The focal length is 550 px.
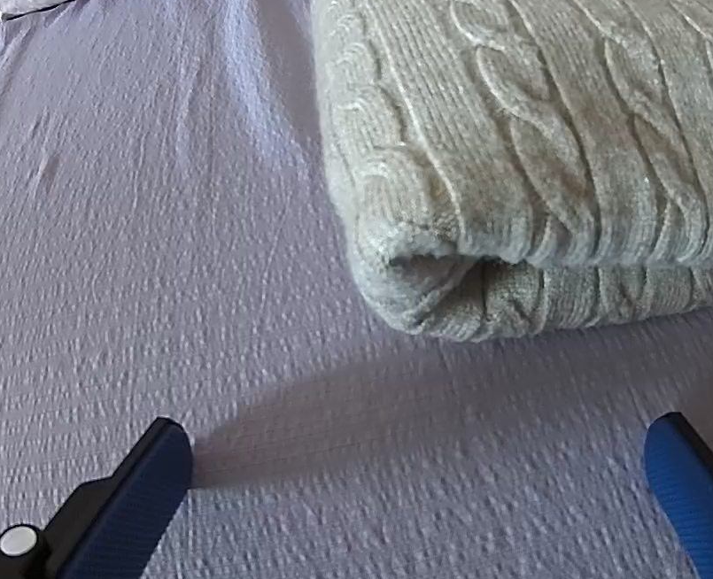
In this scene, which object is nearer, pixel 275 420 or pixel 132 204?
pixel 275 420

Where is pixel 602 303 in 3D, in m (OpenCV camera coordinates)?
(0.056, 0.003, 0.115)

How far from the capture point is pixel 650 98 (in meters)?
0.094

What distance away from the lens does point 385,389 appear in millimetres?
120

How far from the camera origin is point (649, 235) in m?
0.091

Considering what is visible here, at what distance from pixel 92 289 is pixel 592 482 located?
0.452 feet

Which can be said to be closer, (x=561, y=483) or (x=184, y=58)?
(x=561, y=483)

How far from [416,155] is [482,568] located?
79 mm

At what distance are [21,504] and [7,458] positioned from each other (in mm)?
14

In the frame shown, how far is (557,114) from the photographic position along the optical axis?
0.295ft

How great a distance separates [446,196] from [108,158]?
14.2 cm

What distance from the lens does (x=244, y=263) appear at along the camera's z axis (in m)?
0.144

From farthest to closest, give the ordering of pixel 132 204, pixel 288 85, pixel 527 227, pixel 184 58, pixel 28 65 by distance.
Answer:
1. pixel 28 65
2. pixel 184 58
3. pixel 288 85
4. pixel 132 204
5. pixel 527 227

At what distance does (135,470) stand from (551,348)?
0.095 meters

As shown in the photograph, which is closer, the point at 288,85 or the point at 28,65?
the point at 288,85

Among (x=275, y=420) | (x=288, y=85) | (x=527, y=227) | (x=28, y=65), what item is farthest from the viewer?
(x=28, y=65)

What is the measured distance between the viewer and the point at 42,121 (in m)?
0.201

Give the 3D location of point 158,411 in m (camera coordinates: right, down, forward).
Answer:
(-0.047, 0.029, 0.121)

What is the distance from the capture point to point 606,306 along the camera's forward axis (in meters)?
0.116

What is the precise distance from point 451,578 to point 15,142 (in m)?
0.229

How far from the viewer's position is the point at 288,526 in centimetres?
10.4

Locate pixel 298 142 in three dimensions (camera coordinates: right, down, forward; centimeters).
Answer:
(-1.9, -4.6, 16.9)

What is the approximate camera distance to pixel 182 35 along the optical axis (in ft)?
0.740
